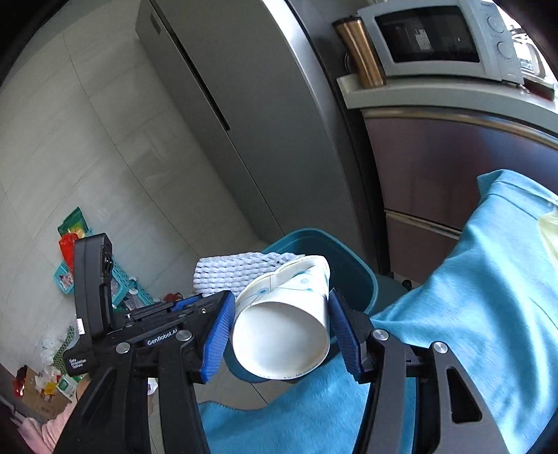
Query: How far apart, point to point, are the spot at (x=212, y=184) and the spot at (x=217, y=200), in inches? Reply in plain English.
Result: Straight-line distance, the spot at (x=212, y=184) to the spot at (x=217, y=200): 4.5 in.
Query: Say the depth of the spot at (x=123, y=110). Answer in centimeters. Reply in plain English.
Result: In camera coordinates, the spot at (x=123, y=110) has a depth of 78.2 cm.
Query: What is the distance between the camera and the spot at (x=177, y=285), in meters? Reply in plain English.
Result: Relative to the camera, the spot at (x=177, y=285) sits at a depth of 1.338 m.
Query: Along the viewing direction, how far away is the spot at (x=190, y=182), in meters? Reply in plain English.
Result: In this image, the depth of the spot at (x=190, y=182) is roughly 1.182 m.
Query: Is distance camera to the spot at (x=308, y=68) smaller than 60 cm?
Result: Yes
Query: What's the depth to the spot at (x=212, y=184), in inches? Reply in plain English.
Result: The z-distance from the camera to the spot at (x=212, y=184) is 49.8 in.
